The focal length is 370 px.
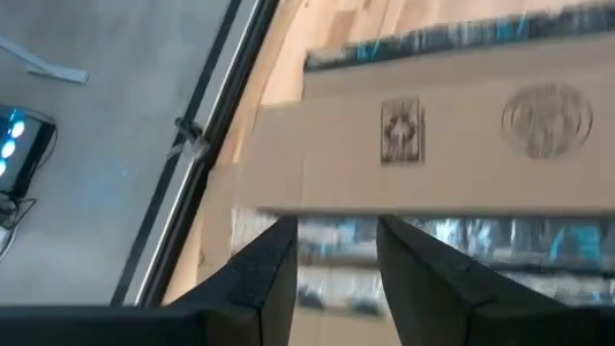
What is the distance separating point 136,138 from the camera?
1.867 metres

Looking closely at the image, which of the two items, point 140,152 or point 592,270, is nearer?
point 592,270

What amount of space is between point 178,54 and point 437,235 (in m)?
1.955

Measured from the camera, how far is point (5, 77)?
264.9 centimetres

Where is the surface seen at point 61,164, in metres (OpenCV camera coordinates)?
(-1.367, -0.048, 2.061)

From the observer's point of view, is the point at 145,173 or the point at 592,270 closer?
the point at 592,270

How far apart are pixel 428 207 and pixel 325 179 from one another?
0.082 meters

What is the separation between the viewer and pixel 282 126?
0.331 metres

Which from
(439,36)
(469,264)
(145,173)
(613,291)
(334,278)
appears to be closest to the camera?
(469,264)

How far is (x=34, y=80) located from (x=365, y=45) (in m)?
2.817

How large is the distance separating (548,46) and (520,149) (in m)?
0.184

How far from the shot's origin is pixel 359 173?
0.292m

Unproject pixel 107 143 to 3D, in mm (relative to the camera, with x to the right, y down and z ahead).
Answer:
(-1048, -155, 1951)

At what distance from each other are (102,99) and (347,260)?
2.219 metres

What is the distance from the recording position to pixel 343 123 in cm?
30.9

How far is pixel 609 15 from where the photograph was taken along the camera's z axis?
13.83 inches

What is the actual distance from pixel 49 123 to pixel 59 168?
34.8cm

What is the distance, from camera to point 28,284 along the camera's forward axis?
1.888 m

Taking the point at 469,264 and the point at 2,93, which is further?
the point at 2,93

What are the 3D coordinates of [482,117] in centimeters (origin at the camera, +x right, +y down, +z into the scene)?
(12.7, -4.1, 27.0)

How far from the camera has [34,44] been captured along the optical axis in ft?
8.598

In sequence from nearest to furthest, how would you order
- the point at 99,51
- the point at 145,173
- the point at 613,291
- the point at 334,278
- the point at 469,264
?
the point at 469,264 → the point at 613,291 → the point at 334,278 → the point at 145,173 → the point at 99,51

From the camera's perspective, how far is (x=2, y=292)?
6.408 ft
